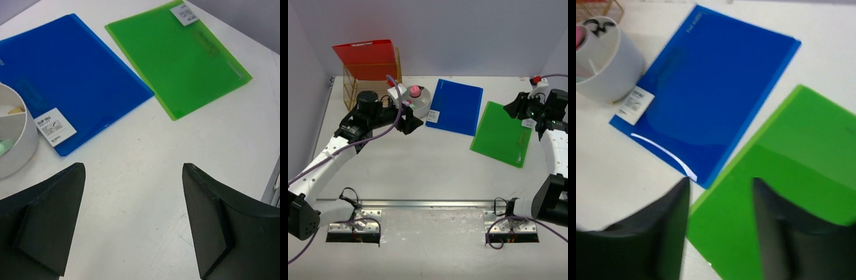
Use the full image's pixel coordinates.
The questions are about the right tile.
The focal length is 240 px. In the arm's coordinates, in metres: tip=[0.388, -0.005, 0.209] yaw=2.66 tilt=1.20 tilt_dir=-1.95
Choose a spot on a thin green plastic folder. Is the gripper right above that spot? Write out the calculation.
Thin green plastic folder: pixel (817, 163)
Where the gripper would land: (760, 211)
Gap right in the image ≈ 0.090 m
Gap up in the image ≈ 0.067 m
Image right, in the arm's axes = (cos(yaw), sin(yaw)) = (cos(2.66), sin(2.66)) = (-0.886, 0.463)
Image up, in the arm's axes = (-sin(yaw), cos(yaw)) = (-0.463, -0.886)
Move = gap right × image right + gap up × image up = 0.090 × (-0.886, 0.463) + 0.067 × (-0.463, -0.886) = (-0.111, -0.018) m
Target = tip + move = (0.388, -0.005) + (-0.111, -0.018) = (0.277, -0.023) m
Length of the move = √((-0.111)² + (-0.018)²) = 0.112 m
Lined up (within 0.02 m)? 0.112 ≥ 0.02, so no
